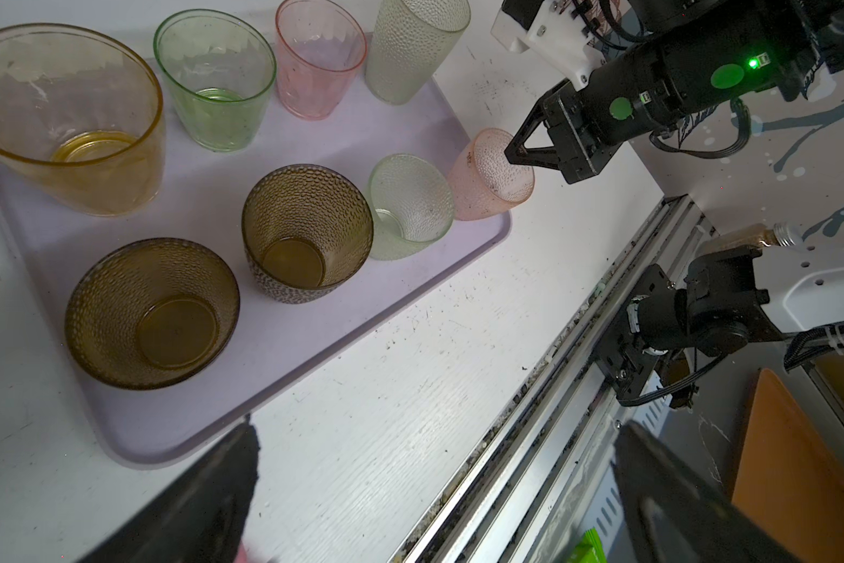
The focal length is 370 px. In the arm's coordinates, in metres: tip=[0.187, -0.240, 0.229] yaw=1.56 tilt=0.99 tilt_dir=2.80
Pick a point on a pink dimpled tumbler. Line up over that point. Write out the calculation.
Pink dimpled tumbler: pixel (316, 84)
Going straight down, the gripper lands at: (299, 427)
Offset right in the image ≈ -0.032 m (measured in the arm's xy plane; from this camera angle, the point appears right of the landing spot)
Offset up in the image ≈ 0.239 m
Image right, in the arm's axes = (cos(yaw), sin(yaw)) = (cos(1.56), sin(1.56)) = (0.011, 1.000)
Image up, in the arm's axes = (-sin(yaw), cos(yaw)) = (-1.000, 0.011)
Move = offset right × image right + offset up × image up = -0.032 × (0.011, 1.000) + 0.239 × (-1.000, 0.011) = (-0.239, -0.029) m
Target = tip + move = (0.187, -0.240) + (-0.239, -0.029) = (-0.052, -0.269) m
Length of the move = √((-0.239)² + (-0.029)²) = 0.241 m
Already lined up (within 0.02 m)? 0.241 ≥ 0.02, so no
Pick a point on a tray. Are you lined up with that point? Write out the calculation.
Tray: pixel (151, 426)
Going straight down, the gripper lands at: (299, 427)
Offset right in the image ≈ -0.090 m
Offset up in the image ≈ 0.002 m
Image right, in the arm's axes = (cos(yaw), sin(yaw)) = (cos(1.56), sin(1.56)) = (0.011, 1.000)
Image up, in the arm's axes = (-sin(yaw), cos(yaw)) = (-1.000, 0.011)
Move = offset right × image right + offset up × image up = -0.090 × (0.011, 1.000) + 0.002 × (-1.000, 0.011) = (-0.003, -0.090) m
Target = tip + move = (0.187, -0.240) + (-0.003, -0.090) = (0.184, -0.330) m
Length of the move = √((-0.003)² + (-0.090)²) = 0.090 m
Lined up (within 0.02 m)? 0.090 ≥ 0.02, so no
